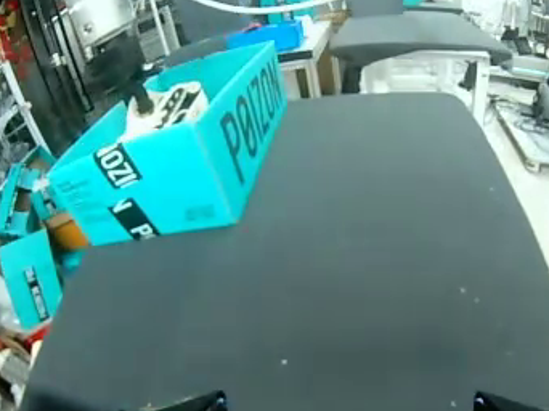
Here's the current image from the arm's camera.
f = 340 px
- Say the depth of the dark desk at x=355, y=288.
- It's about 326 mm away.
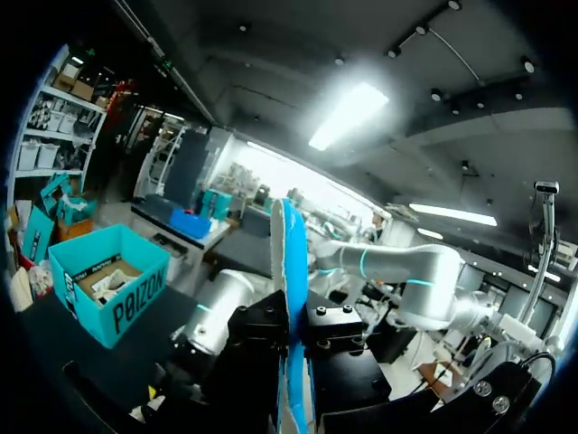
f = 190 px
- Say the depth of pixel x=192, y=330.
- It's about 291 mm away.
